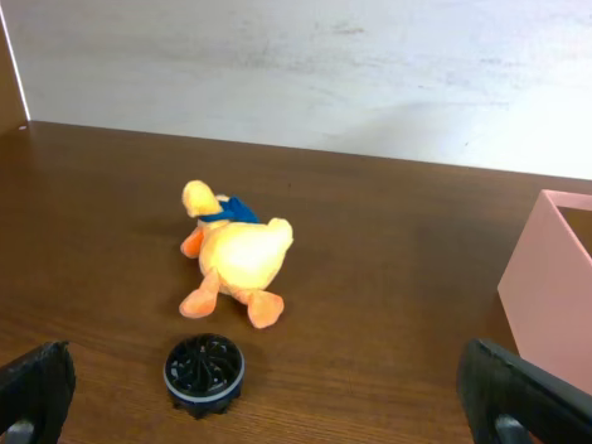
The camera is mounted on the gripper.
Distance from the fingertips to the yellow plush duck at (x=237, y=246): 23cm.
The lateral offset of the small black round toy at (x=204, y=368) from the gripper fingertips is 4cm to the left.
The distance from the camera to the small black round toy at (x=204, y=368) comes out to 26cm.
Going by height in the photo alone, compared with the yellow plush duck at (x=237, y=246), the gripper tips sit lower.
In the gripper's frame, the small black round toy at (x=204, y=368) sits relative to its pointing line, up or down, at 13cm down.
